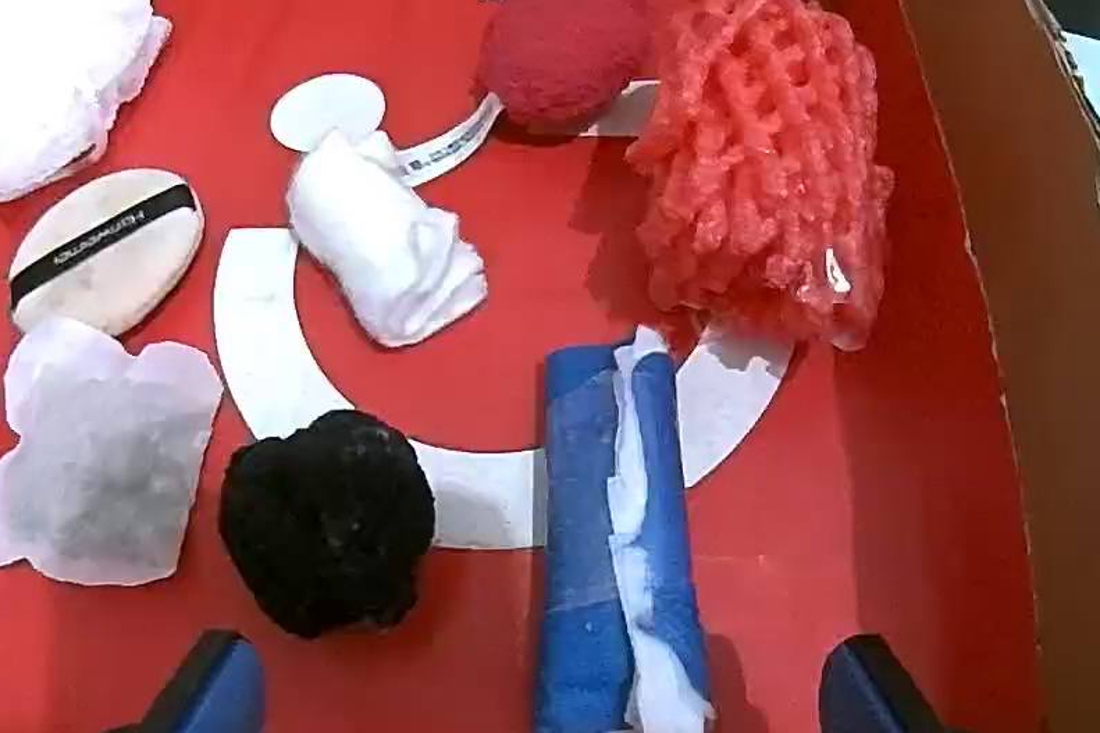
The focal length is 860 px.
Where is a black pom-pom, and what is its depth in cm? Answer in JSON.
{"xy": [331, 506], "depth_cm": 13.6}
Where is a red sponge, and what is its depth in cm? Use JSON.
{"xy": [570, 29], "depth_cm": 19.4}
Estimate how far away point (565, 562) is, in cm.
15.0
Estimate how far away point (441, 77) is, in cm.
22.5
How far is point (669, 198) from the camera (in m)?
0.148
